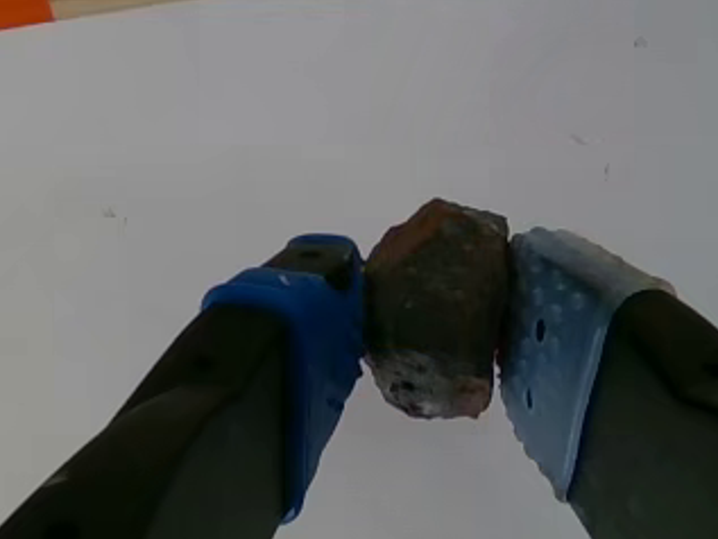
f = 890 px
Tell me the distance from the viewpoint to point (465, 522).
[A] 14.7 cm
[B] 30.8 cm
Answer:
[A]
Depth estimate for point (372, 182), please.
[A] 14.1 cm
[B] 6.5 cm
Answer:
[A]
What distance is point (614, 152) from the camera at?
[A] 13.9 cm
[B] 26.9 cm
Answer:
[A]
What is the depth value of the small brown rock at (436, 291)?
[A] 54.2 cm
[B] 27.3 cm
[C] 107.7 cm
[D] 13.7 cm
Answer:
[D]
